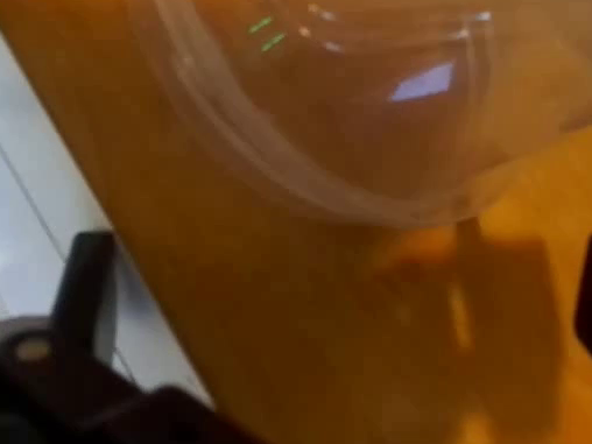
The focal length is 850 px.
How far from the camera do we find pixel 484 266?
0.23 metres

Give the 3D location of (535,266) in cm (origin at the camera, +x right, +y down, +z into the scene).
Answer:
(6.4, 1.1, 24.2)

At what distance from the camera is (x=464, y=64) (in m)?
0.15

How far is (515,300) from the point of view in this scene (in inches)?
9.09

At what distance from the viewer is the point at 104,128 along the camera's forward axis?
155mm

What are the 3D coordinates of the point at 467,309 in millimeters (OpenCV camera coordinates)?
(41, 21, 216)

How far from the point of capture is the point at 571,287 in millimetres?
252

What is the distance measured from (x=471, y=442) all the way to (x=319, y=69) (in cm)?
9.4

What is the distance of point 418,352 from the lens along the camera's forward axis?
0.653 feet

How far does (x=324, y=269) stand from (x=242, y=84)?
0.04 metres

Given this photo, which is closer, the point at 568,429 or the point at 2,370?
the point at 2,370

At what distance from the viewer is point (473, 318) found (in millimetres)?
217

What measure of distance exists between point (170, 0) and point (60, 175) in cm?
4.0

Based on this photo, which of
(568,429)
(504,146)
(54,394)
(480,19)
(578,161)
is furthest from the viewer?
(578,161)

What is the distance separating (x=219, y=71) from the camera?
16.3cm

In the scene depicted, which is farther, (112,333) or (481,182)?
(481,182)

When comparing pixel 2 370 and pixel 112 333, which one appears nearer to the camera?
pixel 2 370

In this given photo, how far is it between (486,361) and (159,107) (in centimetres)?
10.4

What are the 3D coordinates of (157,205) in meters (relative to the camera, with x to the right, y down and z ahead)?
(-0.026, -0.003, 0.159)

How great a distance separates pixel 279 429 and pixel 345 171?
5.2 centimetres

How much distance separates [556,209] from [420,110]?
107 millimetres

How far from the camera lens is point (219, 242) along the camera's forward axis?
16.7cm

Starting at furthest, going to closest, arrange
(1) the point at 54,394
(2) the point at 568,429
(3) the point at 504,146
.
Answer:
(2) the point at 568,429 → (3) the point at 504,146 → (1) the point at 54,394
